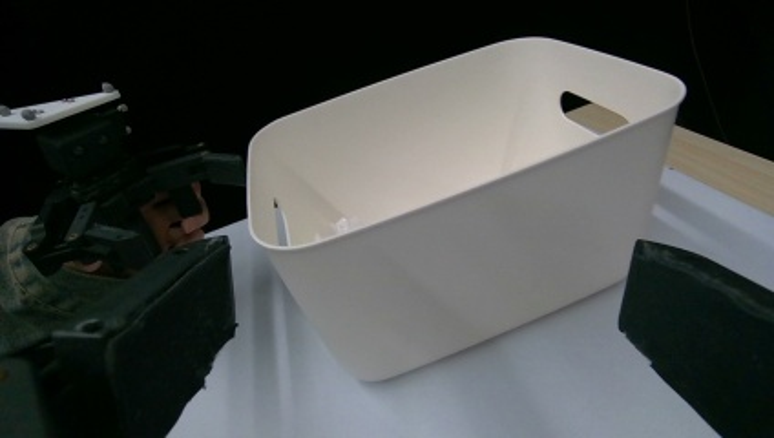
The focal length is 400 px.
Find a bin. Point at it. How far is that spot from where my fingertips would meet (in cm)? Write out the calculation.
Where the fingertips would meet: pixel (417, 241), depth ~ 11.2 cm
Bin: pixel (475, 210), depth ~ 20.4 cm
Forward = object depth - fingertip depth = 20.4 - 11.2 = 9.2 cm
Right of the fingertips ~ 3.7 cm
Down from the fingertips ~ -1.1 cm
Distance = sqrt(forward**2 + right**2 + down**2) = sqrt(9.2**2 + 3.7**2 + (-1.1)**2) = 10.0 cm
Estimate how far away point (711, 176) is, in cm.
40.4
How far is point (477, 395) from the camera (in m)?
0.26
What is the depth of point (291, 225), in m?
0.32
